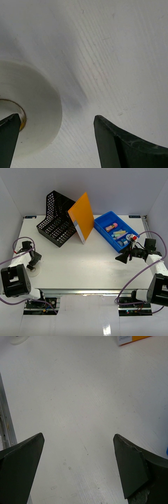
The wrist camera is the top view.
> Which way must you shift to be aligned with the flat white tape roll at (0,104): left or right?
left
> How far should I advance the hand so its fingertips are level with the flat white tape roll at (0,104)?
about 0.4 inches
